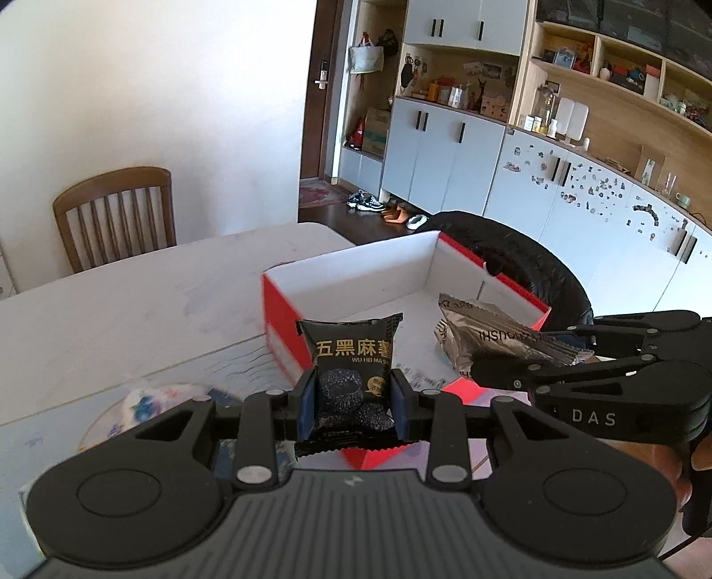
<question>Which is further off, the surface at (271, 261) or the red box at pixel (285, 330)?</question>
<answer>the surface at (271, 261)</answer>
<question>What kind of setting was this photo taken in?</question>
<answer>A room inside a home</answer>
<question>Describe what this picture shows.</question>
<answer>A black gripper holds a dark packet with Chinese writing near an open red and white box on a table, while another gripper marked DAS holds a brownish packet beside it.</answer>
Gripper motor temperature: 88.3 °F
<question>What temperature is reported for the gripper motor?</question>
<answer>88.3 °F</answer>
<question>Camera-wise, the surface at (347, 56) or the surface at (594, 246), which is closer?</question>
<answer>the surface at (594, 246)</answer>
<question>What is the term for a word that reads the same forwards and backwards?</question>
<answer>A palindrome</answer>
<question>What's the distance to the point at pixel (143, 401) from the camera position?</question>
<answer>roughly 10.6 inches</answer>
<question>Under 3 inches from the camera, the black snack packet at pixel (352, 356)? Return a boolean.</question>
<answer>false</answer>
